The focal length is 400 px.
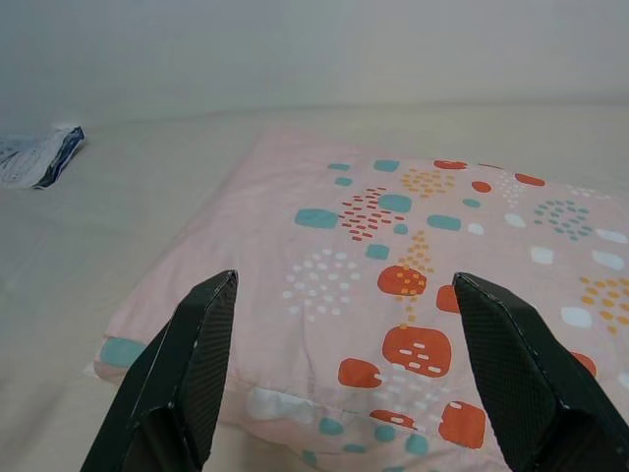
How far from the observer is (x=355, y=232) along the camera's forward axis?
13.66 inches

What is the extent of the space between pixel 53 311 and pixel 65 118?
566mm

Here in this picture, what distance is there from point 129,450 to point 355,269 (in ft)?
0.884

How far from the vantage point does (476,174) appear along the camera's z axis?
407 millimetres

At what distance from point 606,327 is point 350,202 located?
0.216 meters

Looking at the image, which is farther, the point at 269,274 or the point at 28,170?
the point at 28,170

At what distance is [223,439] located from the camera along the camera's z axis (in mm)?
370

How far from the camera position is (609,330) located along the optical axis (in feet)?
0.901

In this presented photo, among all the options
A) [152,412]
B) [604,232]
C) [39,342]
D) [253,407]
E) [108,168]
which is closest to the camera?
[152,412]

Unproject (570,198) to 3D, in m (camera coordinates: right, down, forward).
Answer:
(0.245, -0.032, 0.380)

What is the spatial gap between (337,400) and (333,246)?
0.122m

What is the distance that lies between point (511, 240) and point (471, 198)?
0.060m

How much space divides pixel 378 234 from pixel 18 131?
99.2 cm

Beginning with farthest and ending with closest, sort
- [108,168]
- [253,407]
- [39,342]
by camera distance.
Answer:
[108,168] > [39,342] > [253,407]

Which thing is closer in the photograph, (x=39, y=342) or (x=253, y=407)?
(x=253, y=407)

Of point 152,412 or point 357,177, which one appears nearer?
point 152,412

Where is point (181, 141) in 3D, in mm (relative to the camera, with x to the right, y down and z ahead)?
(-272, -188, 827)

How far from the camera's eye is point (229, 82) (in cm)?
82.7

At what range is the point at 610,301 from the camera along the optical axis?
0.291m

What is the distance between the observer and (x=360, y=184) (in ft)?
1.300

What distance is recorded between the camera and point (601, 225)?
0.350 m

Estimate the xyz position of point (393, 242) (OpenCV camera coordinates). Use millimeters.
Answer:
(67, 9, 338)

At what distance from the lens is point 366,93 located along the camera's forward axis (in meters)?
0.832
